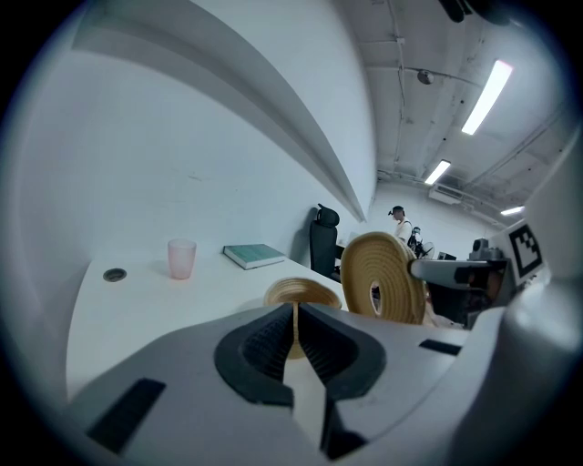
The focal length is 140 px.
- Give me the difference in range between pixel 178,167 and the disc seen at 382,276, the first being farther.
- It's 5.6 inches farther away.
